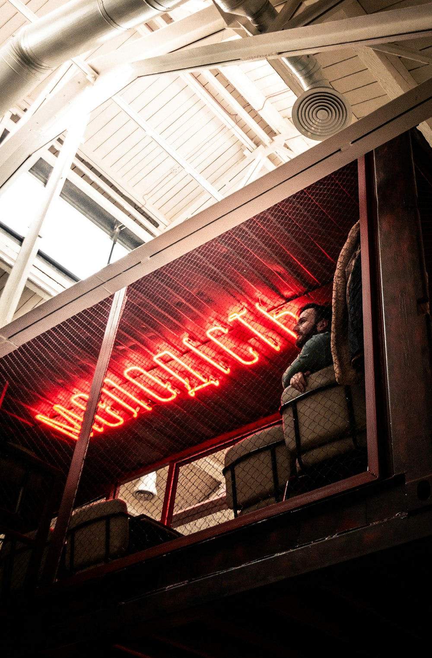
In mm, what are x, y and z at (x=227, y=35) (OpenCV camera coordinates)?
(108, -2883, 5891)

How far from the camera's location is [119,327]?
19.0ft

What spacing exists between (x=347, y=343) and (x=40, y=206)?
13.3ft

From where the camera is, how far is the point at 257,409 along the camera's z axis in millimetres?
6090

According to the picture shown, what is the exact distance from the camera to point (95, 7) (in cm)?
495

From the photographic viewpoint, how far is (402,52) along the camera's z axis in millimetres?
4484

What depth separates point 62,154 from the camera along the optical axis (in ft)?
20.8

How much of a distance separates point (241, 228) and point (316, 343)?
156 centimetres

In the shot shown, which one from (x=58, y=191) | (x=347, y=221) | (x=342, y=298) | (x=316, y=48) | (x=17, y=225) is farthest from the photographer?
(x=17, y=225)

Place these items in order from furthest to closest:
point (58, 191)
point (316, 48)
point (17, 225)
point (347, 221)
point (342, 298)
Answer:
point (17, 225)
point (58, 191)
point (347, 221)
point (316, 48)
point (342, 298)

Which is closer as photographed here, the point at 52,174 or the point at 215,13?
the point at 215,13

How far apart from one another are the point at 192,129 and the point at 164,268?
18.7ft

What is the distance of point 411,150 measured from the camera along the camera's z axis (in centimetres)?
318

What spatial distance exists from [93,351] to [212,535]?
11.7ft

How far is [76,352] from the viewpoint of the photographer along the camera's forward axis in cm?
603

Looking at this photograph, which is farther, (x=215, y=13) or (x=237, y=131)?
(x=237, y=131)

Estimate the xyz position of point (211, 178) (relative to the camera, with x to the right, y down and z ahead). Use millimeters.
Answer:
(-72, -2640, 10547)

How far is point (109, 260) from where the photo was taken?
10062 millimetres

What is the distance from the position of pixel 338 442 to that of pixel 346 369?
0.36 meters

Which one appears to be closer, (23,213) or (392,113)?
(392,113)

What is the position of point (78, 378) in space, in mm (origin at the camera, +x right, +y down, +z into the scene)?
(-1467, 527, 6395)

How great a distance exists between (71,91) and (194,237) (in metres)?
3.06

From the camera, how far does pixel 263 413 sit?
612cm
